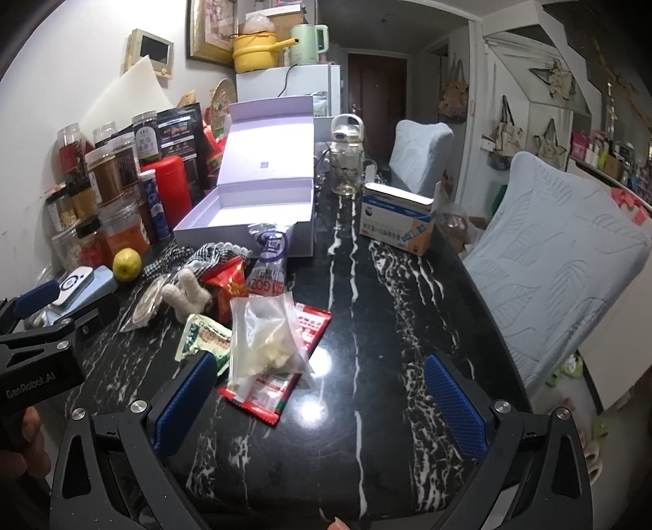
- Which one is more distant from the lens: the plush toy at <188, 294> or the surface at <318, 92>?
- I'd go with the surface at <318, 92>.
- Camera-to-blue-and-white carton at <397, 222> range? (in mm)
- Around 371 mm.
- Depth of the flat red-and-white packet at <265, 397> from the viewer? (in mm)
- I'd say 192 mm.
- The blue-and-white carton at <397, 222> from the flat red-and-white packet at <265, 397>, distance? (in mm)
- I get 306 mm.
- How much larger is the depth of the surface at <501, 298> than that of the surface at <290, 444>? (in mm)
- by 295 mm
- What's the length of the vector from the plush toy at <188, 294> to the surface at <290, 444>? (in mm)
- Close to 186 mm.
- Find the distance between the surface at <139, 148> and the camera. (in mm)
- I'd estimate 362 mm.
